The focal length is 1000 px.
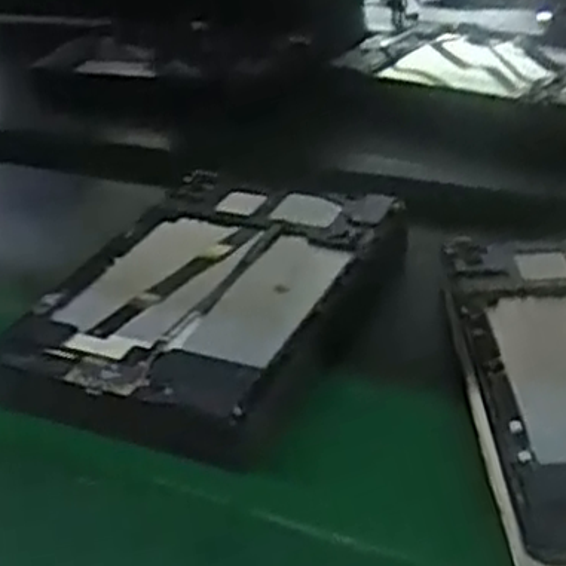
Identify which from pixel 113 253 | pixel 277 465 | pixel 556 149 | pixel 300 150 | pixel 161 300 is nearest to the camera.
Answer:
pixel 277 465

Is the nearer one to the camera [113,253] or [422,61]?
[113,253]

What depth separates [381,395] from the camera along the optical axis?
0.479 meters

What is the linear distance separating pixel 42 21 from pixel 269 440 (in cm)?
82.9

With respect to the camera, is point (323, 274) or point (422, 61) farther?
point (422, 61)

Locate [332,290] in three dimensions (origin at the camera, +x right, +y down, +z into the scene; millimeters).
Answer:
(26, 4, 545)

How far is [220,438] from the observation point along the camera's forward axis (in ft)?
1.478

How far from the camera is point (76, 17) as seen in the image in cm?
115.9

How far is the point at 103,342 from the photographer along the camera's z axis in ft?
1.653

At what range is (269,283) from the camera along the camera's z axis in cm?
55.0

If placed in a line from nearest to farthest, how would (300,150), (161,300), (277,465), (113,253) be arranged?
(277,465)
(161,300)
(113,253)
(300,150)

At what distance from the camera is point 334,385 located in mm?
482

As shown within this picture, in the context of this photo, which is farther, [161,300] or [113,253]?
[113,253]

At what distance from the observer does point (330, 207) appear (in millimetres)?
623

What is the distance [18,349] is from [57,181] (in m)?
0.297

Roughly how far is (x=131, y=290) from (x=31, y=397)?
3.76 inches

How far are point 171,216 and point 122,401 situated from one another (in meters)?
0.191

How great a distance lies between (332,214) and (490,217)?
142 mm

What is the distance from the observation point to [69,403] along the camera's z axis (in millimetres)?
472

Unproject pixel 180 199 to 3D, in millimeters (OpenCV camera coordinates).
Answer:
(-67, -54, 650)

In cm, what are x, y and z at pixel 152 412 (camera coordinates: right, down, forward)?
(-6.0, 5.9, 45.4)

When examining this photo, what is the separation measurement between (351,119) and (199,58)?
155 millimetres

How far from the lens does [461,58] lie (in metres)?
0.842
